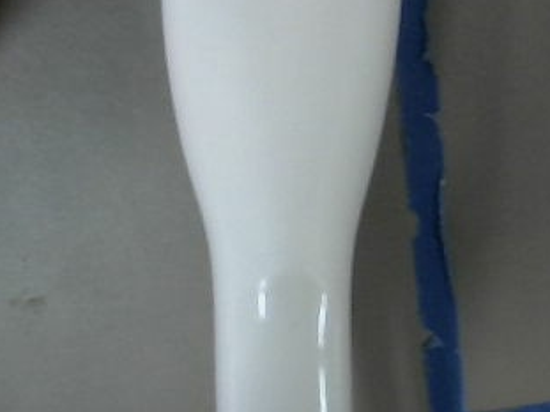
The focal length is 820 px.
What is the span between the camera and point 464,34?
0.20 m

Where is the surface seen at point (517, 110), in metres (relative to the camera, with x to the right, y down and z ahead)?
(0.060, -0.024, 0.211)

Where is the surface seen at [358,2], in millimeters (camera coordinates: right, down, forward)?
(12, -29, 119)

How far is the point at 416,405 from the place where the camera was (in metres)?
0.23

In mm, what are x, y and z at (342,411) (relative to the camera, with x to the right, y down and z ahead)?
(11, 33, 130)

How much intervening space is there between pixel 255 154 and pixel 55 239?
11.1 centimetres

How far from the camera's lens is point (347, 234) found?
4.94 inches

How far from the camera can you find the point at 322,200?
12.1 centimetres

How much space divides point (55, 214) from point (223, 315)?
0.307 ft

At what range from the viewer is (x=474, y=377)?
0.754ft

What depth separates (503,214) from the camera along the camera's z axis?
0.714 ft

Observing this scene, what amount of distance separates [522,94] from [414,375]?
80mm

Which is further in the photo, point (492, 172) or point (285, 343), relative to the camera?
point (492, 172)

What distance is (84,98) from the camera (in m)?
0.20

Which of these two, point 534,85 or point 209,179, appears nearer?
point 209,179

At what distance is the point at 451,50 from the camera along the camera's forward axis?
8.11 inches

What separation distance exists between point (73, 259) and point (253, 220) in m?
0.11

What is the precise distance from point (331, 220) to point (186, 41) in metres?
0.03

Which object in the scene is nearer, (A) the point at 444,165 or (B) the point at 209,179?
(B) the point at 209,179

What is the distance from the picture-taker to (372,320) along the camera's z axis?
0.22m

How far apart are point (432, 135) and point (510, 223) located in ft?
0.11
